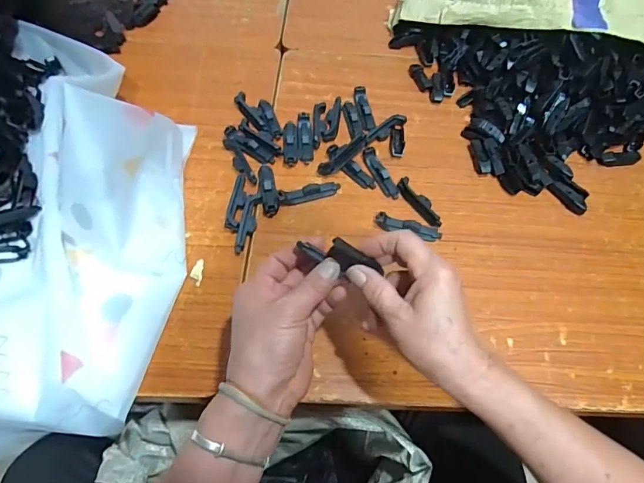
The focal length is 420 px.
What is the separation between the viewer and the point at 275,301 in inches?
12.81

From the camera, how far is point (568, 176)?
0.510 m

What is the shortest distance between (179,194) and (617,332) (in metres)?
0.505

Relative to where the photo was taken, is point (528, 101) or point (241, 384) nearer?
point (241, 384)

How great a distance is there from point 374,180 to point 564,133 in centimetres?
26.9

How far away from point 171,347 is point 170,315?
0.033m

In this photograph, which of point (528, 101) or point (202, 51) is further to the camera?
point (202, 51)

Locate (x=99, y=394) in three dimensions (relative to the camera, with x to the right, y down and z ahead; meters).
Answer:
(-0.196, 0.137, 0.397)

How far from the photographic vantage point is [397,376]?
1.338ft

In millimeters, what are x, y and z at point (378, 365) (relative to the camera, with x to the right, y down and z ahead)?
(56, 122, 413)

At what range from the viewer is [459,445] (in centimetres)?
50.5

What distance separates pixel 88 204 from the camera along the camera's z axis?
0.415m

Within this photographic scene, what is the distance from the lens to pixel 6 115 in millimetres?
513

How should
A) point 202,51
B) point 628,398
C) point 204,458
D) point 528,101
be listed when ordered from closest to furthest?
point 204,458, point 628,398, point 528,101, point 202,51

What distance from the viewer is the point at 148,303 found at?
17.42 inches

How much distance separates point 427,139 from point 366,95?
4.28 inches

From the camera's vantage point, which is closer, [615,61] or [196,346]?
[196,346]

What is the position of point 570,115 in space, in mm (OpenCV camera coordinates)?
(326, -166, 530)

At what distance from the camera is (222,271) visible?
0.467 meters

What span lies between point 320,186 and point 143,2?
0.439m

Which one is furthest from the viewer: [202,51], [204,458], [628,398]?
[202,51]

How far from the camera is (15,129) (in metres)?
0.509

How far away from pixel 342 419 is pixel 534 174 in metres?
0.367
